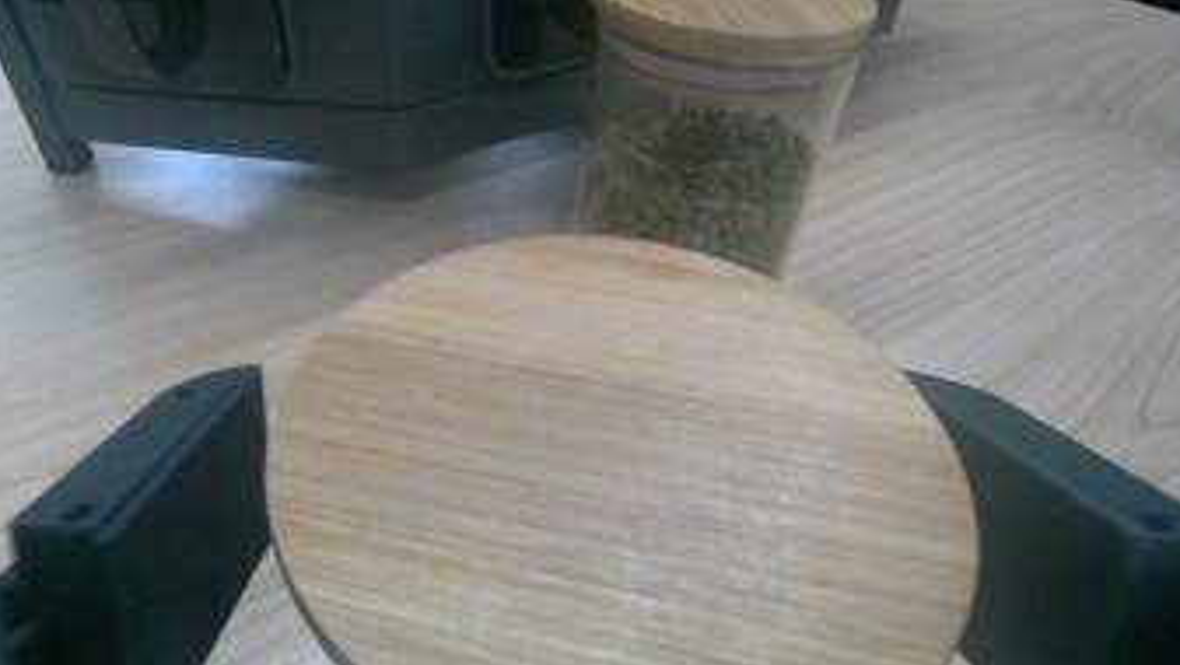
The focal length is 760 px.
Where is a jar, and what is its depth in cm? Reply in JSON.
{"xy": [733, 26], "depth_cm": 16.0}
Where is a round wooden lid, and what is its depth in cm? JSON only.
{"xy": [621, 502], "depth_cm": 7.1}
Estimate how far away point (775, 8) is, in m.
0.169
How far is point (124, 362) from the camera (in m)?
0.205
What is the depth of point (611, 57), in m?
0.178
